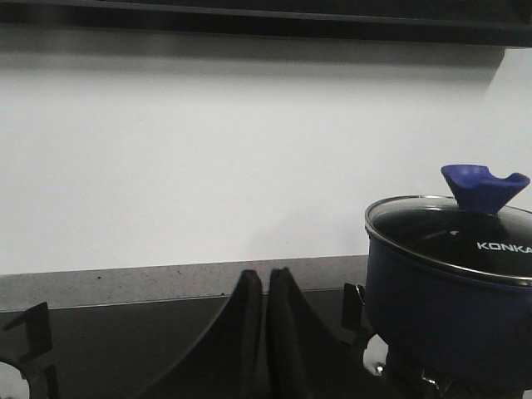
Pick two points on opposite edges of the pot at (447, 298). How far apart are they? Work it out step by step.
Real size: about 15.3 cm
Edges: (448, 166), (448, 377)
Size in pixels = 377 - 166 = 211 px
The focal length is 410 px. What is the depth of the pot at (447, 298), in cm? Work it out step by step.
Depth = focal length * real size / size in pixels = 410 * 15.3 / 211 = 29.7 cm
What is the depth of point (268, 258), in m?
0.604
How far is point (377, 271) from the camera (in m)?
0.328
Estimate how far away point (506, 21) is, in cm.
50.2
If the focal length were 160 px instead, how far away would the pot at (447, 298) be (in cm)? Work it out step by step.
Depth = focal length * real size / size in pixels = 160 * 15.3 / 211 = 11.6 cm
